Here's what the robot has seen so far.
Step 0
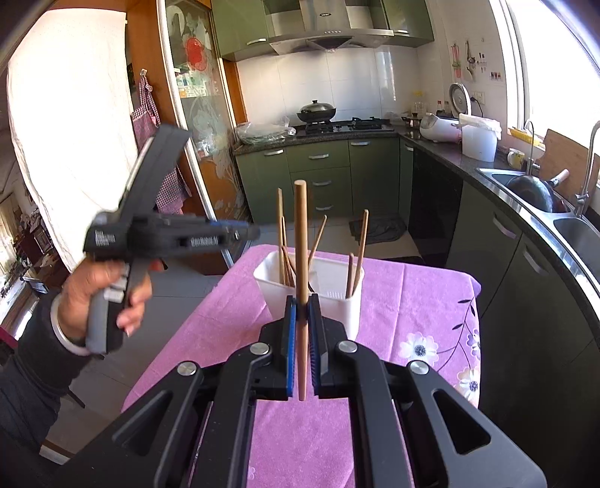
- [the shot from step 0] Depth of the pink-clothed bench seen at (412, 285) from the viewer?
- Roughly 44.0 centimetres.
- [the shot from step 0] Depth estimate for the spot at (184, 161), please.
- Roughly 114.3 centimetres.
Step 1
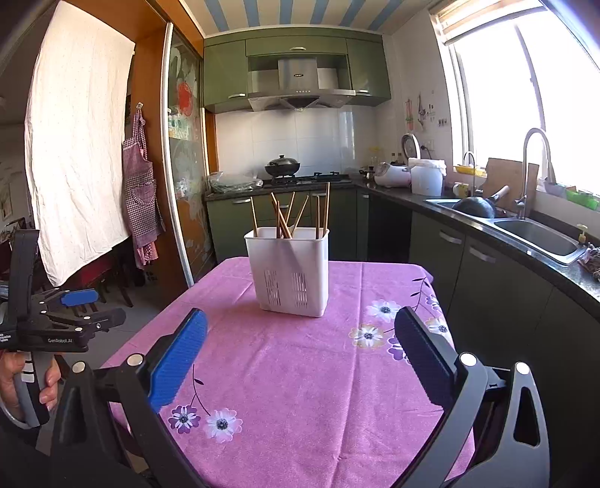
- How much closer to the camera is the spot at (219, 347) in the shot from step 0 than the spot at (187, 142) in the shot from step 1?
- 106.8 centimetres.
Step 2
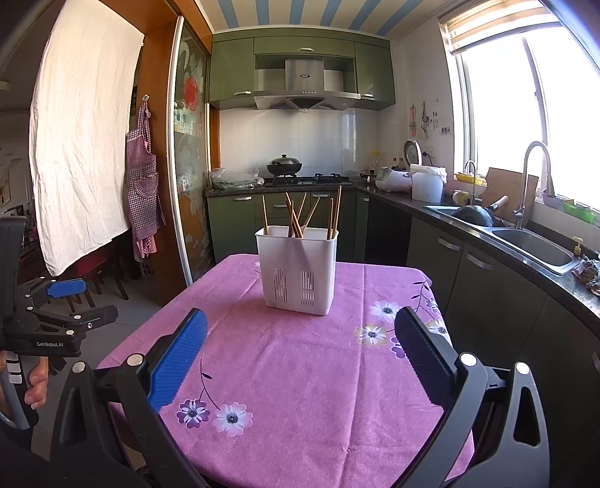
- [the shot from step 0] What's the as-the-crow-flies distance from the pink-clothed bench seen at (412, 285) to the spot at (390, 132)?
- Roughly 144.5 centimetres.
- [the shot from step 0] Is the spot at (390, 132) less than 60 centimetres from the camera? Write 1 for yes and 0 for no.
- 0
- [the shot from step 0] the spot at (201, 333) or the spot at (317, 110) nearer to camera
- The spot at (201, 333).
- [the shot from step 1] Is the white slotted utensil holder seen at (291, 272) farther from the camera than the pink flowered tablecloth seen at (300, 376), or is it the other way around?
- The white slotted utensil holder.
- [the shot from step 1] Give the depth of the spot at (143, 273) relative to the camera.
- Roughly 200.3 centimetres.
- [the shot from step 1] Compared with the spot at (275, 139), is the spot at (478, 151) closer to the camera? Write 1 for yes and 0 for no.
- 1
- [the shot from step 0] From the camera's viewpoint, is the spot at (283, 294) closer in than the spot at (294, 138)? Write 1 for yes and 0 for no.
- 1
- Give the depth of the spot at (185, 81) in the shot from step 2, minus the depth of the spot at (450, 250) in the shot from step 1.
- 43.5 centimetres.
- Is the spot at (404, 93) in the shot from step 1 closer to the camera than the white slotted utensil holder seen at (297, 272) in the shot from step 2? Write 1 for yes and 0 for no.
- 0
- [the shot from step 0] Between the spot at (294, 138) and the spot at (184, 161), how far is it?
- Roughly 82.7 centimetres.
